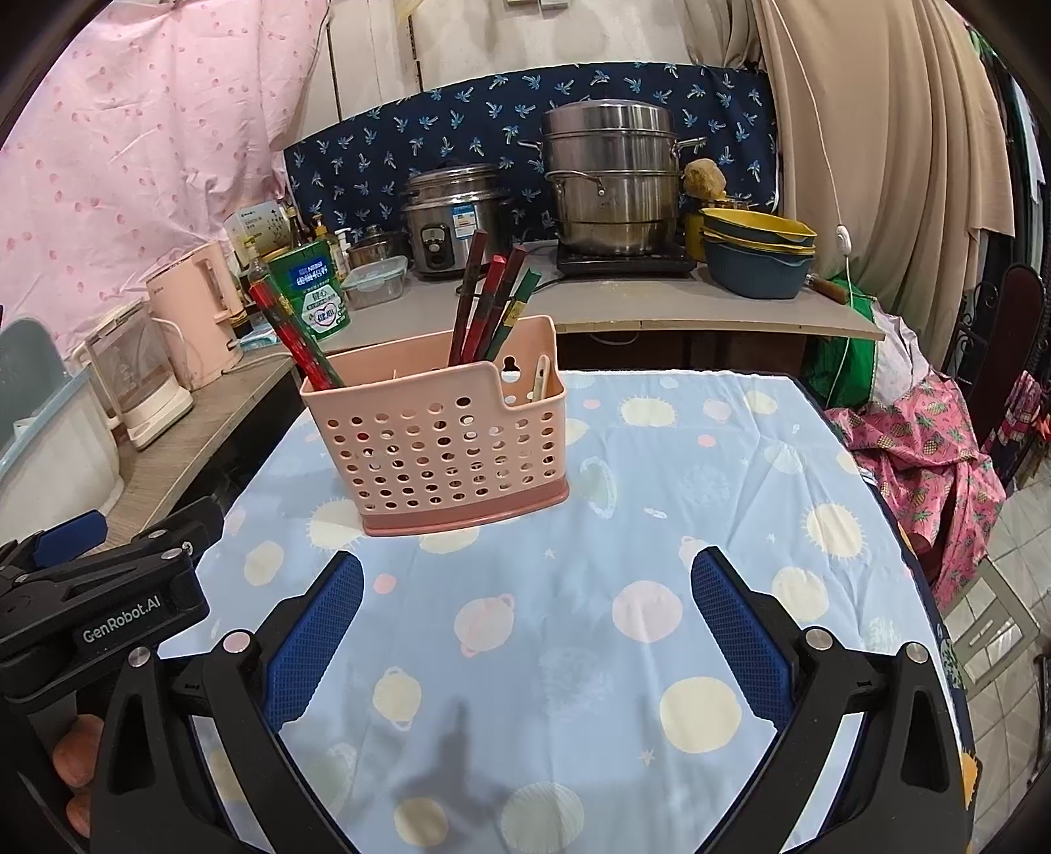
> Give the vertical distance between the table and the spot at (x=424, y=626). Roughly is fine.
0cm
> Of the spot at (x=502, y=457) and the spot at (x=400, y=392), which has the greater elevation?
the spot at (x=400, y=392)
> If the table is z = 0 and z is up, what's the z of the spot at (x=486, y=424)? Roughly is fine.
9cm
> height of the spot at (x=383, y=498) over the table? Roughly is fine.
4cm
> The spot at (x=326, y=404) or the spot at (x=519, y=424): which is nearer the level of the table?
the spot at (x=519, y=424)
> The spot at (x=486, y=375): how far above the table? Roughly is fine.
13cm
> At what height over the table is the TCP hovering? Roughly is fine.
15cm
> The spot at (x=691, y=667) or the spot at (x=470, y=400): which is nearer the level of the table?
the spot at (x=691, y=667)
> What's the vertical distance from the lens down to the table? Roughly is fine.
26cm
